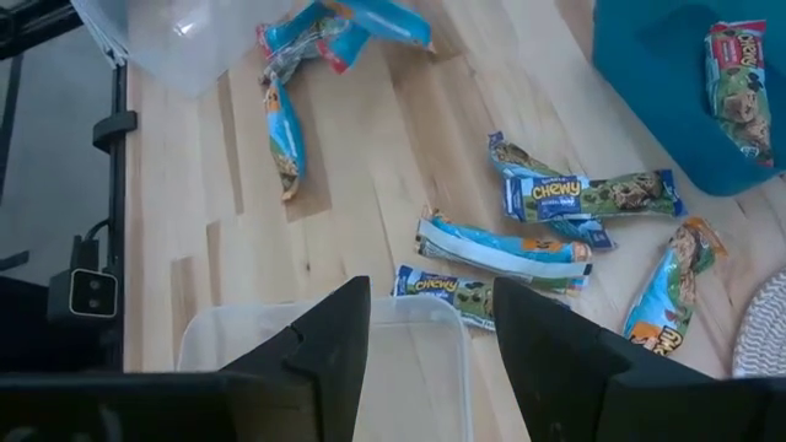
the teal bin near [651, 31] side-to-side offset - 0.219 metres right.
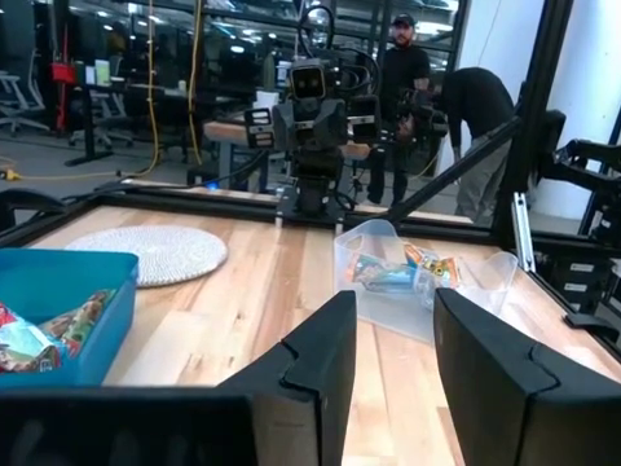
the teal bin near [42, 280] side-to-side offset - 0.312 metres left.
